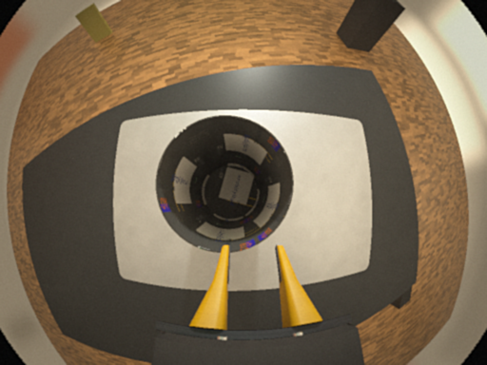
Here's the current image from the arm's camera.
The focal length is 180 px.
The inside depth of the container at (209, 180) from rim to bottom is 0.204 m.
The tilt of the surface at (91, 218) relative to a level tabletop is 0°.
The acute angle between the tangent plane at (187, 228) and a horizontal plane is 89°.
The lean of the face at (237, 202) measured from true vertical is 90°.
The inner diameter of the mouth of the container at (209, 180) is 0.131 m.
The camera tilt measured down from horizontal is 84°.
